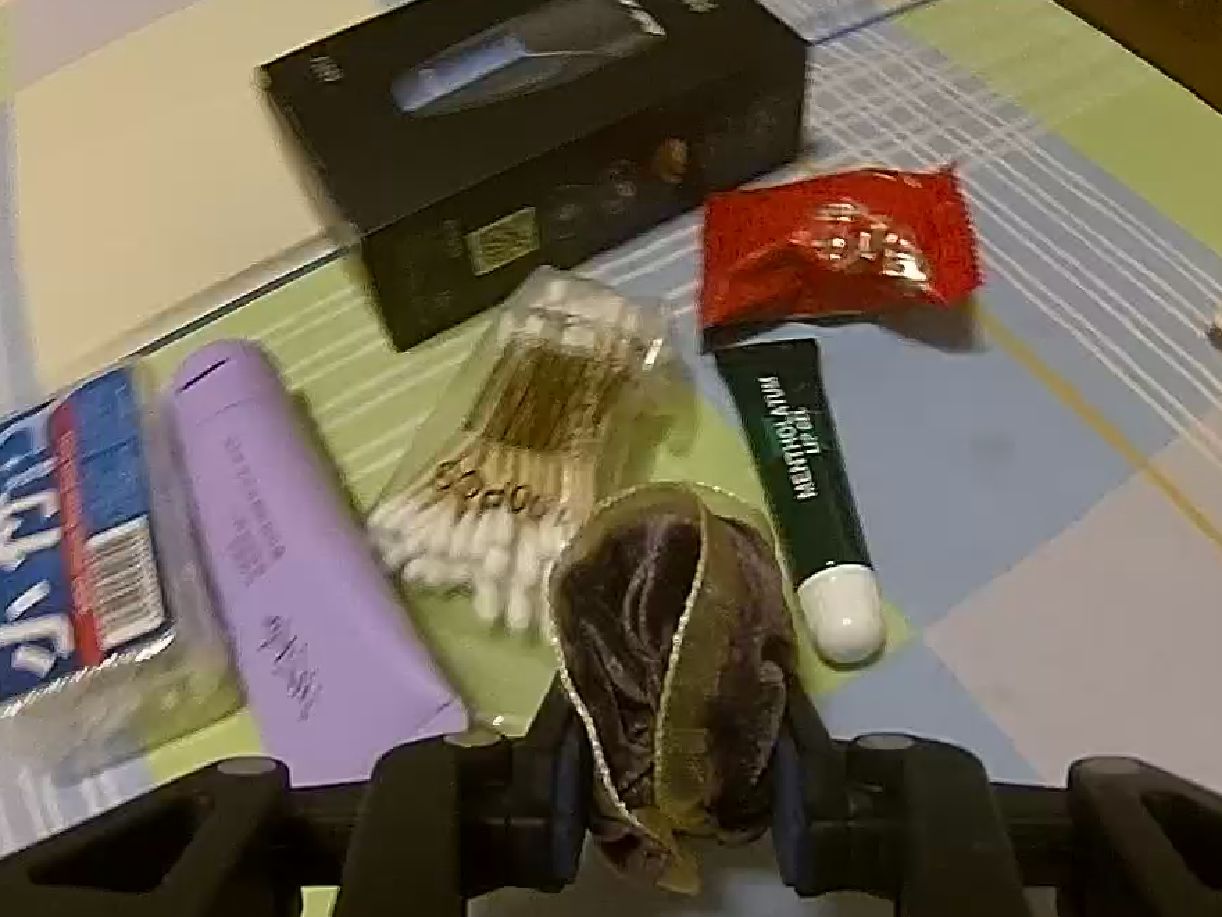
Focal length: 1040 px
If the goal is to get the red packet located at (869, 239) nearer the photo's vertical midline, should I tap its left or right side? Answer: right
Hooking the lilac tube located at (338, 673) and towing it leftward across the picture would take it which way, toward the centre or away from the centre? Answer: away from the centre
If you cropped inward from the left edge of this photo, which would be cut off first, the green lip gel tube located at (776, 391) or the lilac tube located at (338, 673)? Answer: the lilac tube
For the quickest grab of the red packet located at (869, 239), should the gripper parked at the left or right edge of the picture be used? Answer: right
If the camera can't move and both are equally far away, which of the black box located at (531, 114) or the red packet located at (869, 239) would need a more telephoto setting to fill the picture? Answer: the red packet
